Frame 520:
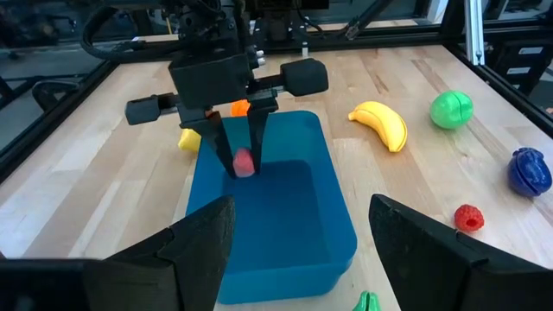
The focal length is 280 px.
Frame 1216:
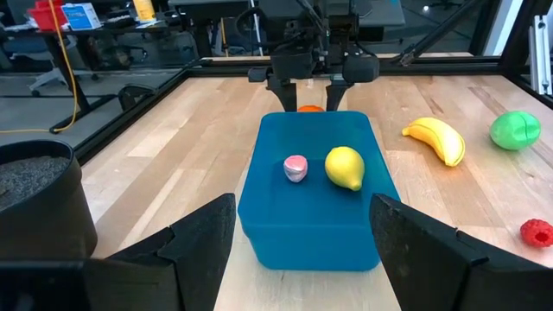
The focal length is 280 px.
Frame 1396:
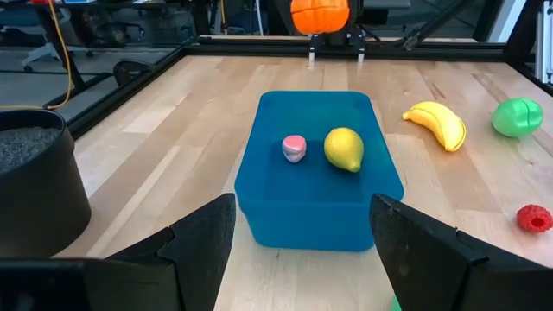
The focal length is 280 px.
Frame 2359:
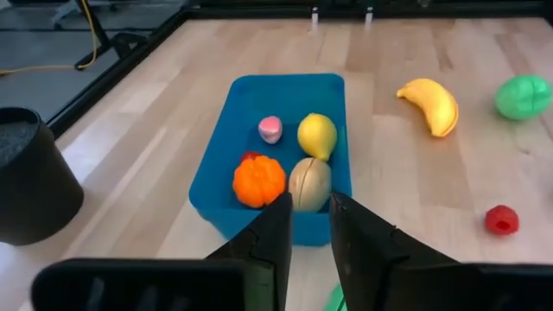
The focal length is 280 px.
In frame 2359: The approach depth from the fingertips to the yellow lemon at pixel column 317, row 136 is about 18.5cm.
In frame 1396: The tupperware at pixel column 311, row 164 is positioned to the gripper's right.
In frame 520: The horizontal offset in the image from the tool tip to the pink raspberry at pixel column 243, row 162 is 4.7cm left.
